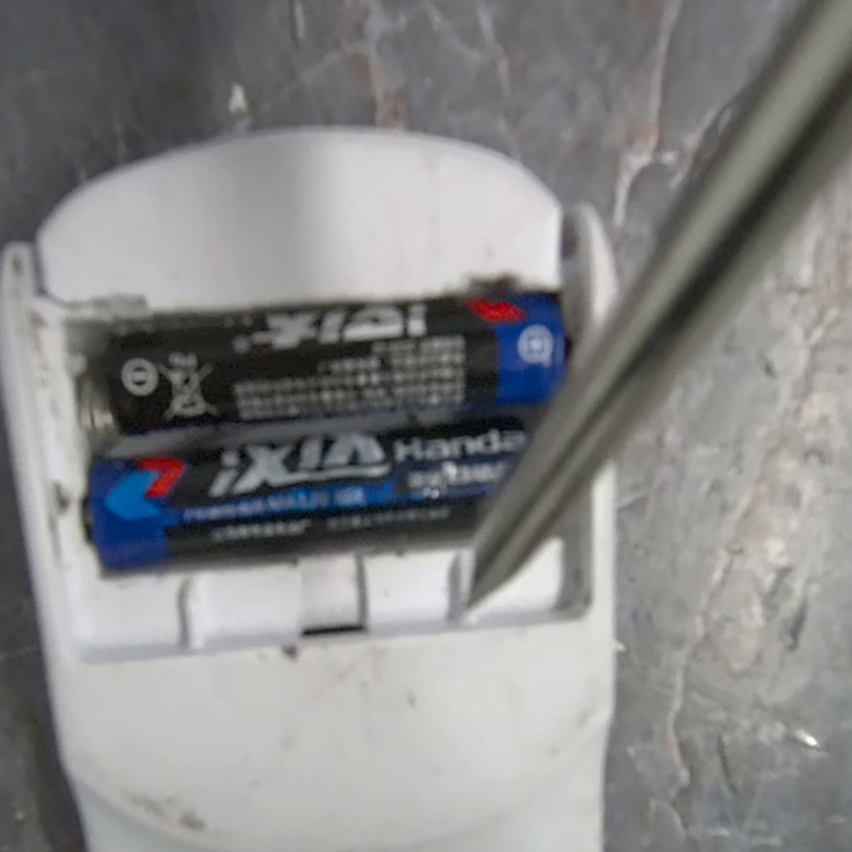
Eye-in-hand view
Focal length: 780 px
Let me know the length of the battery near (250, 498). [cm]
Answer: I make the battery near (250, 498) about 4.0 cm.
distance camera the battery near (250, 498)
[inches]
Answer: Looks like 2.9 in.
